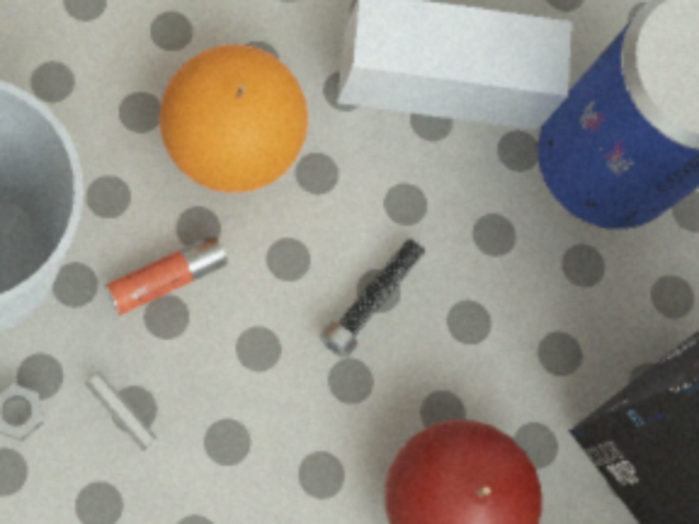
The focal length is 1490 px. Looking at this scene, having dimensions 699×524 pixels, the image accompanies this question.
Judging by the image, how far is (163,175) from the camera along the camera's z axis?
2.095ft

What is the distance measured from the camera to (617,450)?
60.4cm

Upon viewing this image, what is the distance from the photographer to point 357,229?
2.122ft

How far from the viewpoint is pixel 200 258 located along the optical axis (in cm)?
61.8

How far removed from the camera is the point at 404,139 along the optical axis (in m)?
0.659
